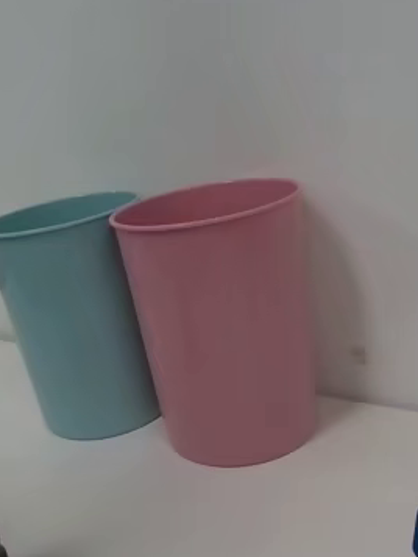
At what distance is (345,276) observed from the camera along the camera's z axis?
577mm

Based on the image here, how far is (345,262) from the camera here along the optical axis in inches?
22.57

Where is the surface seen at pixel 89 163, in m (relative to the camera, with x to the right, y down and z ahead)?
(-0.135, -0.129, 0.711)

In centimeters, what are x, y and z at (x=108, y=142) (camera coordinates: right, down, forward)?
(-11.0, -14.5, 68.6)

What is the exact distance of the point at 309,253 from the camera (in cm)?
59.1

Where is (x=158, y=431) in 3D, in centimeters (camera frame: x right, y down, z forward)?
(-5.1, 15.6, 61.0)

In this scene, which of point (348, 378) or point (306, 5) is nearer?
point (306, 5)

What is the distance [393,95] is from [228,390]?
267 mm

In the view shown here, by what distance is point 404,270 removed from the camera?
1.784 feet

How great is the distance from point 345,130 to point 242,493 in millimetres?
315

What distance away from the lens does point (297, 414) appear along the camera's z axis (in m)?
0.54

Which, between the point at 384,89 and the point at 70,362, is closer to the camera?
the point at 384,89

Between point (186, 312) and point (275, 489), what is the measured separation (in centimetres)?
16.3

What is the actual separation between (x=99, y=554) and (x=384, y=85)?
428mm

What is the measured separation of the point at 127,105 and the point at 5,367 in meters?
0.40

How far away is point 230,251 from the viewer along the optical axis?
1.536 ft

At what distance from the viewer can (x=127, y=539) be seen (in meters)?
0.46

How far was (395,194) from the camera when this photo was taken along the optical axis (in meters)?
0.53

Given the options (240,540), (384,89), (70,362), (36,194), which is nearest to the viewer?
(240,540)

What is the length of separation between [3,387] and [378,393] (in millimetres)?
465

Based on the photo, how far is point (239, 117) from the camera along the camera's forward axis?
23.06 inches

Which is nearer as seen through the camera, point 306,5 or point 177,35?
point 306,5

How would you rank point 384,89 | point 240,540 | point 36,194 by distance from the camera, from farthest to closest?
point 36,194, point 384,89, point 240,540
